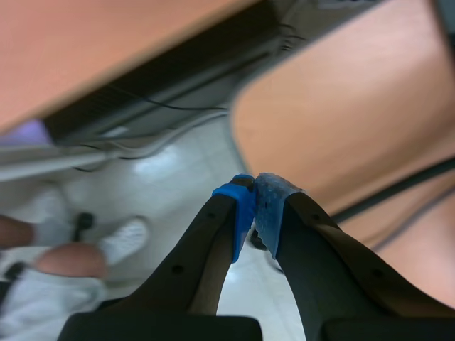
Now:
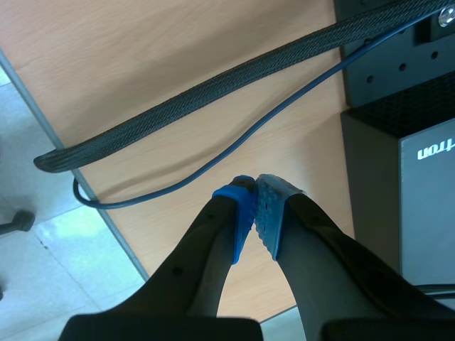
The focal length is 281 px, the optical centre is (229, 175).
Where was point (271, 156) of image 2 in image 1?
[424, 239]
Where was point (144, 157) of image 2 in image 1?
hidden
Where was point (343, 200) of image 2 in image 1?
out of view
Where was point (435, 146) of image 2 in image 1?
out of view
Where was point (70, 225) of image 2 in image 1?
hidden
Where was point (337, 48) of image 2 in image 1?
out of view
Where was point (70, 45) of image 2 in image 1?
[284, 168]
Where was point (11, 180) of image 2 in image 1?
[148, 253]
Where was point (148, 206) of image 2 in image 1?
hidden
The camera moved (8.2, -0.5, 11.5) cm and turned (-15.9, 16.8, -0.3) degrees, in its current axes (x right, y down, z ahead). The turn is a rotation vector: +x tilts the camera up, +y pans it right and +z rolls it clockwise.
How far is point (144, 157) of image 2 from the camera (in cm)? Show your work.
Match in image 1: hidden, so can't triangulate
Depth by eye ≈ 23.7 cm
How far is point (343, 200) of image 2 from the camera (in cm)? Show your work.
Match in image 1: out of view, so can't triangulate
Depth by eye ≈ 29.9 cm
